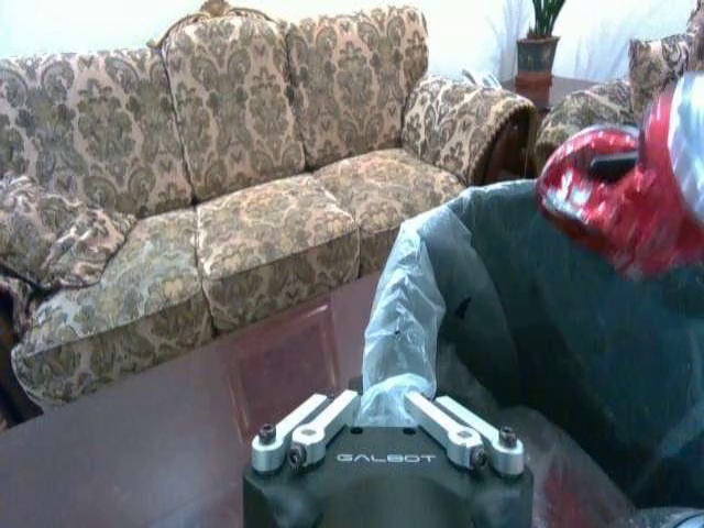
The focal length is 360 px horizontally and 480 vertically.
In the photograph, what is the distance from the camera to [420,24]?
1.867 meters

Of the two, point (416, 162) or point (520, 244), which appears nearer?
point (520, 244)

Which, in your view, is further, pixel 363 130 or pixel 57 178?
pixel 363 130

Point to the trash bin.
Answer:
(549, 331)

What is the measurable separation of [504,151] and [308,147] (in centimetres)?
91.3

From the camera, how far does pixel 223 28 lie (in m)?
1.580

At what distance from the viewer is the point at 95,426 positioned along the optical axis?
2.327 ft

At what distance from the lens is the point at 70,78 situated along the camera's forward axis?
1.387 metres

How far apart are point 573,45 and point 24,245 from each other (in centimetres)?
343.4

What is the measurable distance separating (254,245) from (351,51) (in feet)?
3.154

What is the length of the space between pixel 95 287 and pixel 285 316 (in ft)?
2.347

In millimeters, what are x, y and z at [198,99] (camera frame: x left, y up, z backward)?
(698, 555, -1568)

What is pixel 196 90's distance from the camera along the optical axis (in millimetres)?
1562

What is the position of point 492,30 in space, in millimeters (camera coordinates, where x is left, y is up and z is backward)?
(-928, 1218, -2433)

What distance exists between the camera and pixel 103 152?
145.5cm

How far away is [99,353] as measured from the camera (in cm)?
109.3

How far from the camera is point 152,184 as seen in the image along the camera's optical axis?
5.048 feet

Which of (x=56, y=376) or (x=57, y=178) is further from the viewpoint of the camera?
(x=57, y=178)
